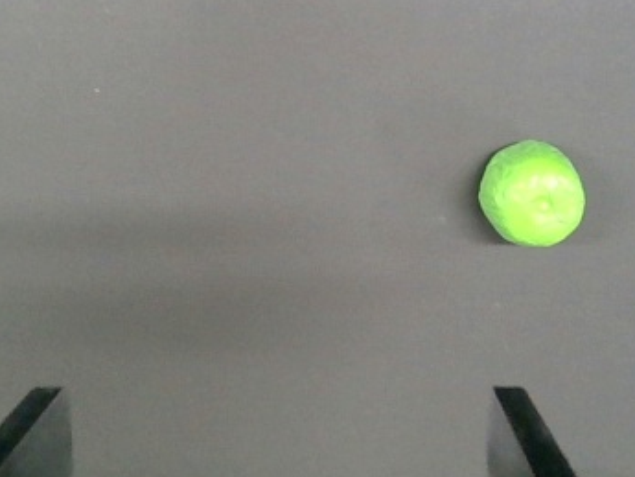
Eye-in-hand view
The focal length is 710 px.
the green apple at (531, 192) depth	0.50 meters
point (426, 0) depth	0.52 meters
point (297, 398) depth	0.63 meters
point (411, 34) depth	0.53 meters
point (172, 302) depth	0.60 meters
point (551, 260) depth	0.58 meters
